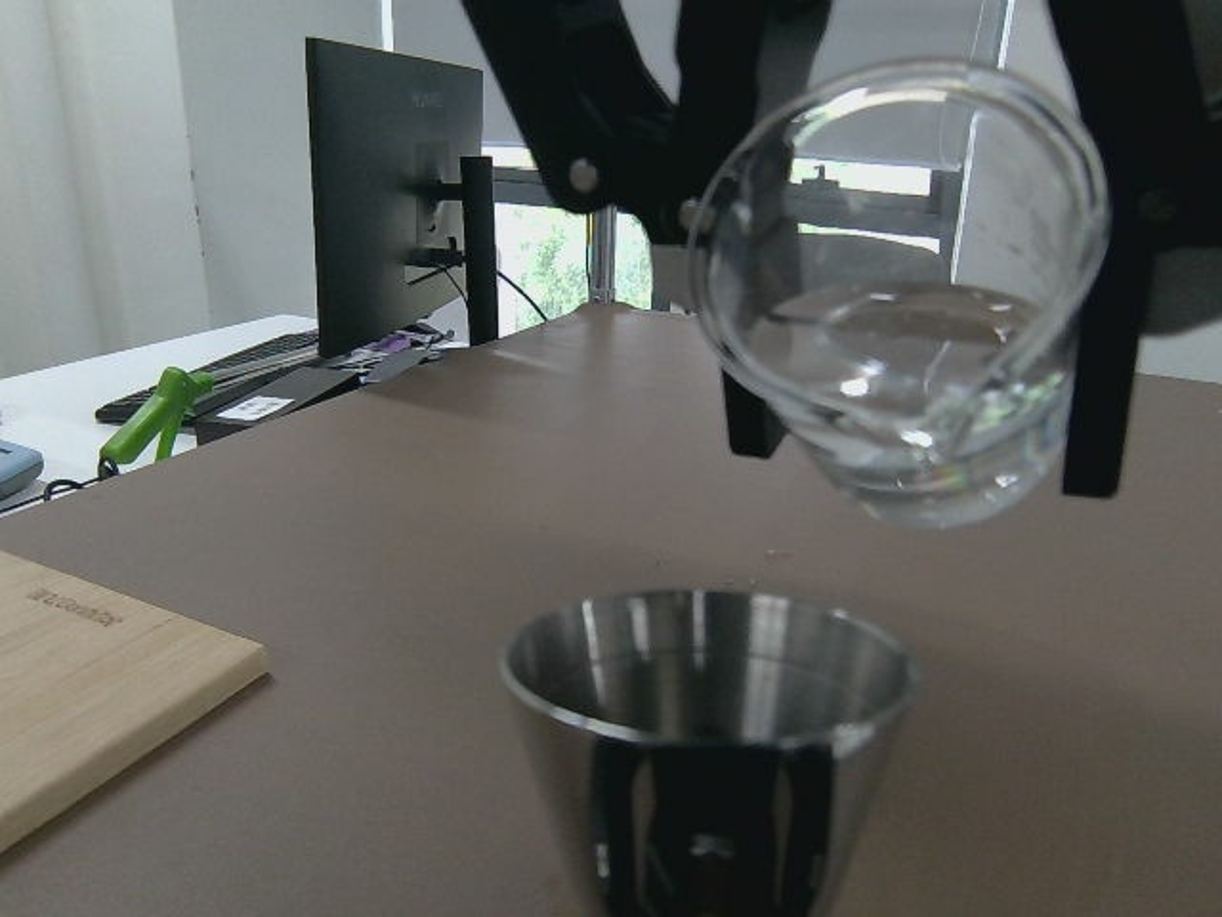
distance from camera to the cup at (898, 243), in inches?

4.1

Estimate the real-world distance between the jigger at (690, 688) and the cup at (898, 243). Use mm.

70

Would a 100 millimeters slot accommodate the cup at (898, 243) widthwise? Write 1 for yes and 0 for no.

1

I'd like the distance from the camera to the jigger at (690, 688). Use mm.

134

